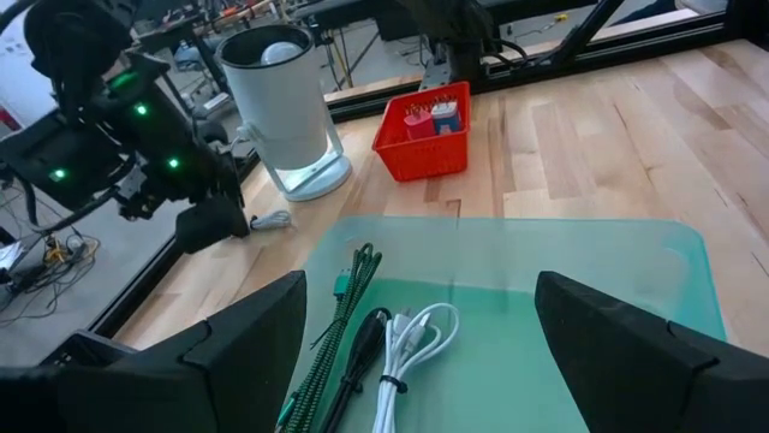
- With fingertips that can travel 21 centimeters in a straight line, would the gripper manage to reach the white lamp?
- No.
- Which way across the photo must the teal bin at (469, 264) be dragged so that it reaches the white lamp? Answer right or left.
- Left.
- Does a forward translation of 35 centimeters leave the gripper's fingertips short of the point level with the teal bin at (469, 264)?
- No.
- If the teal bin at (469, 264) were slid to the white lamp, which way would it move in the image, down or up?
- Up.
